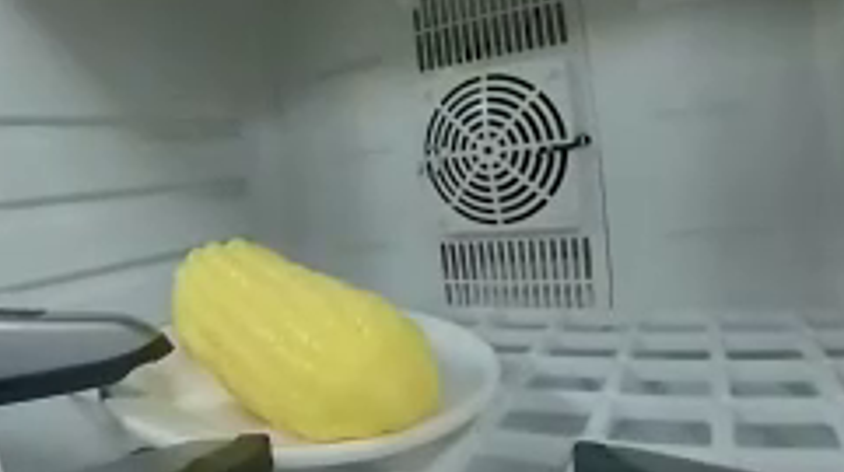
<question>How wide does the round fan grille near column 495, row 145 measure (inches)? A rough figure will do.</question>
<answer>About 3 in, judging by the image.</answer>
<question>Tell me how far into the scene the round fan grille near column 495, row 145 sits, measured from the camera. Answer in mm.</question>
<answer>Roughly 284 mm from the viewpoint.</answer>
